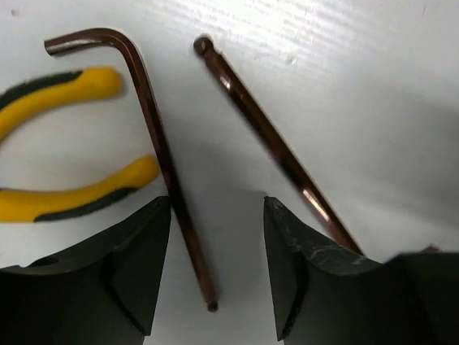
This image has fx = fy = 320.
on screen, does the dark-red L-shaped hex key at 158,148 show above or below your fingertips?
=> above
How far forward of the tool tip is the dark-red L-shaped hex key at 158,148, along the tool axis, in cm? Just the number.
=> 1.3
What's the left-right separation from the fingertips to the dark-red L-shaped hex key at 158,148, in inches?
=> left 1.0
